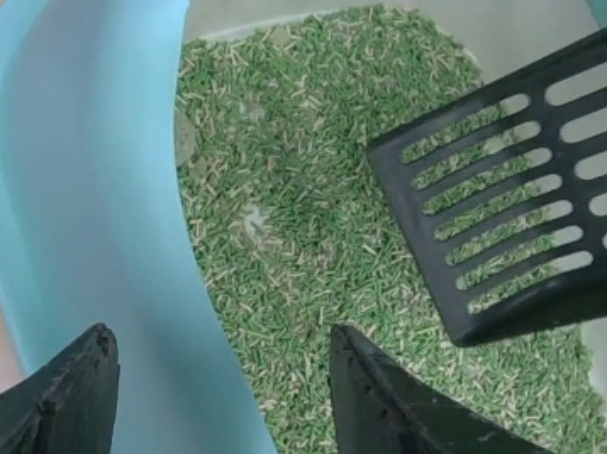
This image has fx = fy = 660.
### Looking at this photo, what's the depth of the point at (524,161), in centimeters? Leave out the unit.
26.4

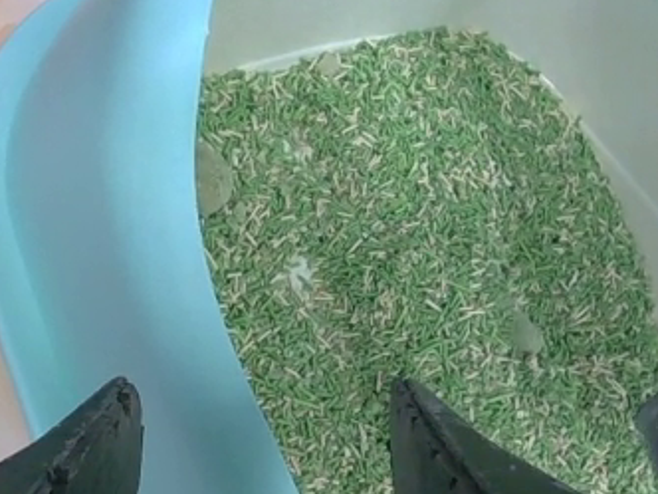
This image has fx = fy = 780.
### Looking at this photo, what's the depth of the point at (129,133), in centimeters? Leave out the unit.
15.9

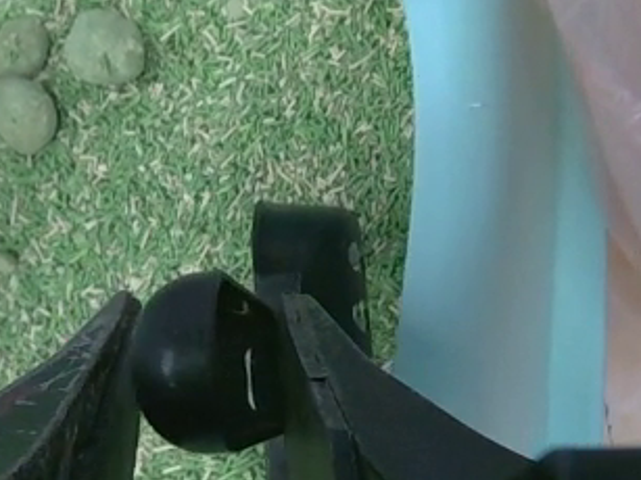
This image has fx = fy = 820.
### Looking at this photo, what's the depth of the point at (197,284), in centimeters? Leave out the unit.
13.5

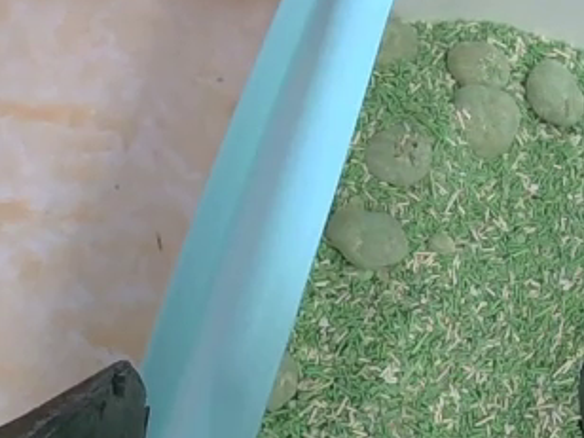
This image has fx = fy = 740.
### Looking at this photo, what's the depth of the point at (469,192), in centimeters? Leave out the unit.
36.0

